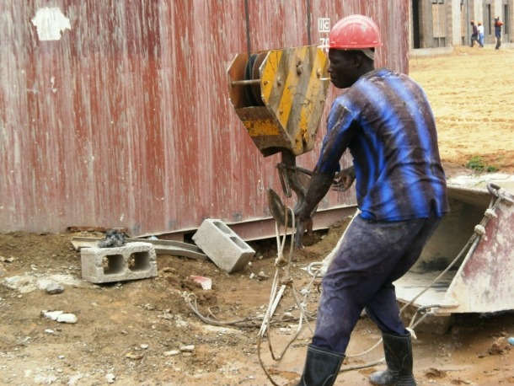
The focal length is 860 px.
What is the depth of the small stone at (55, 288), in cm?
681.6
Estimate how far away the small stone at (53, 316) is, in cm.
645.7
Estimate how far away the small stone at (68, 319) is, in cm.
642.6
